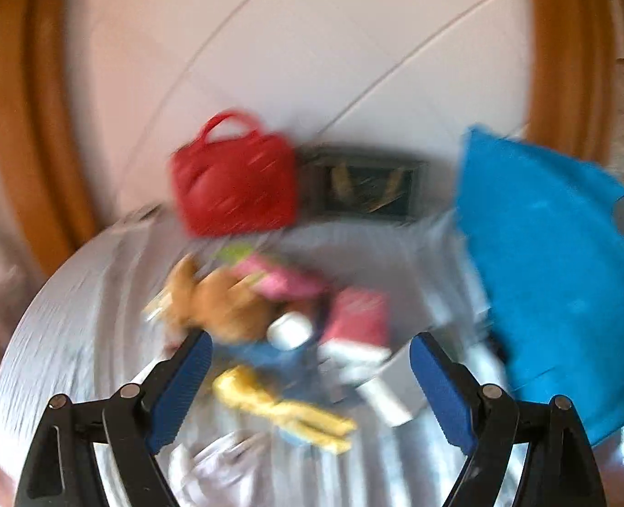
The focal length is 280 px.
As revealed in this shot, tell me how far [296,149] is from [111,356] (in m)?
0.636

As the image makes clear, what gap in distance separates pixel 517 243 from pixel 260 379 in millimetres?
407

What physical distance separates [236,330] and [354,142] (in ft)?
1.950

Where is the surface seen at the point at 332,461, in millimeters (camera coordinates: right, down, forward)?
(25, 246, 268)

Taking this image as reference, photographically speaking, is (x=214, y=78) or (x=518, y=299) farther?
(x=214, y=78)

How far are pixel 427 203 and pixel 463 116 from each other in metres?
0.297

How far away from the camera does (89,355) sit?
1.195ft

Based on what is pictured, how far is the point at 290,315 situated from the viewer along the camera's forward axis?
372mm

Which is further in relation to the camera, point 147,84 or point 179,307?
point 147,84

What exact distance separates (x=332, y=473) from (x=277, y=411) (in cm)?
10.3

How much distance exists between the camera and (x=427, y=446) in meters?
0.269

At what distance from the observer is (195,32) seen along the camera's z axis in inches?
20.20

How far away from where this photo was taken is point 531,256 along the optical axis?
27.6 cm

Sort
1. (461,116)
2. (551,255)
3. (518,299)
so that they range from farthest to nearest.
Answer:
(461,116), (518,299), (551,255)

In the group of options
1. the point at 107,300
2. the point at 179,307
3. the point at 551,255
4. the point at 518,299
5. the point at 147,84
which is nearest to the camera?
the point at 551,255

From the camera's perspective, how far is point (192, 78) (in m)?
0.589

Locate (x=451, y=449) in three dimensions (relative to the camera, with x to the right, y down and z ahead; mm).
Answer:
(175, 244, 257)

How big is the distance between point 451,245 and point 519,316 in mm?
331

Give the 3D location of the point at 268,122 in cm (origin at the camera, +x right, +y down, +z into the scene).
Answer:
(-11.4, -34.9, 68.7)

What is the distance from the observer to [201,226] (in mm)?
607

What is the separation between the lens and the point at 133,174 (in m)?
0.723

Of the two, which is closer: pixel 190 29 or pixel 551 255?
pixel 551 255

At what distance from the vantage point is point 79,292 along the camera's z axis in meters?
0.492
